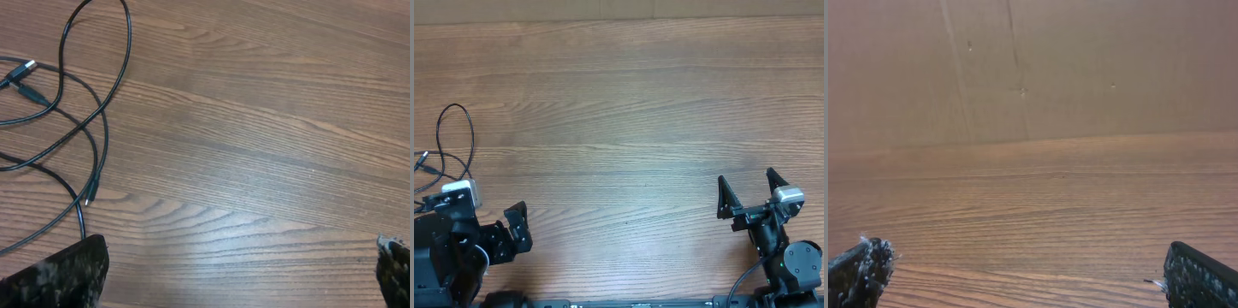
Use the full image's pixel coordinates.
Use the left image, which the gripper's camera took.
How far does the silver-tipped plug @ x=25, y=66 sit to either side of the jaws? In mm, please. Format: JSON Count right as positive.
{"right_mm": -291}
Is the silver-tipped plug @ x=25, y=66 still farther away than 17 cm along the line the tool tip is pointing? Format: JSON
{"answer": true}
